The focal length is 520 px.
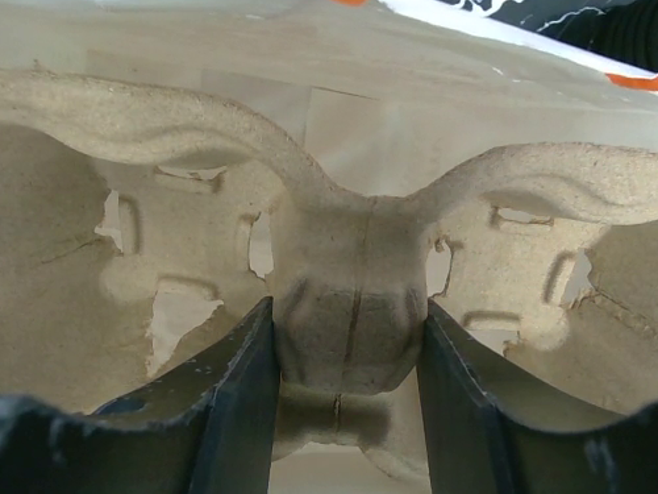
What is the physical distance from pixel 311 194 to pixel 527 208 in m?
0.056

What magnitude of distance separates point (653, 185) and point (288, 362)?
0.093m

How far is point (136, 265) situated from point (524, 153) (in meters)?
0.120

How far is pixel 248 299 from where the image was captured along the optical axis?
0.544ft

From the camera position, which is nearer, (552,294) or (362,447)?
(362,447)

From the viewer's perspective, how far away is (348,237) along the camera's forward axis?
4.53 inches

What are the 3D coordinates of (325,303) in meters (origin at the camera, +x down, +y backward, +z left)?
(0.013, -0.119, 0.001)

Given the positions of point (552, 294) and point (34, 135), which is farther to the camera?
point (552, 294)

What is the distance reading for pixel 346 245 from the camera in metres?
0.116

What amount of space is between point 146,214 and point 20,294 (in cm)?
3.9

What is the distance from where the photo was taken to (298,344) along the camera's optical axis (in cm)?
12.5

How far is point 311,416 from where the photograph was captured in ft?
0.461

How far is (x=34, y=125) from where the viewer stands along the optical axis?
107 mm

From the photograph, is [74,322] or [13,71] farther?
[74,322]

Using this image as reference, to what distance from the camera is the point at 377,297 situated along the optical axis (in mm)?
118

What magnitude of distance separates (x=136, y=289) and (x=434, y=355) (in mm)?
102

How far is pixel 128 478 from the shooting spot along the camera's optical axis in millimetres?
51

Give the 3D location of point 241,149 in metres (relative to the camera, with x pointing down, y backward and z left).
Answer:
(-0.020, -0.107, 0.018)

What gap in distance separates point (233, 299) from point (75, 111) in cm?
7.9

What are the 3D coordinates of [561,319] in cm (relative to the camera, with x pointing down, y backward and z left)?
(2.5, -17.2, -7.9)

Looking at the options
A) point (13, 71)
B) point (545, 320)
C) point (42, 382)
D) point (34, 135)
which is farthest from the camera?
point (545, 320)

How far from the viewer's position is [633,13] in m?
0.380

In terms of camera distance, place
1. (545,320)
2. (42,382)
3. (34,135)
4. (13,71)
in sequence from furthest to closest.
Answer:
(545,320), (42,382), (34,135), (13,71)
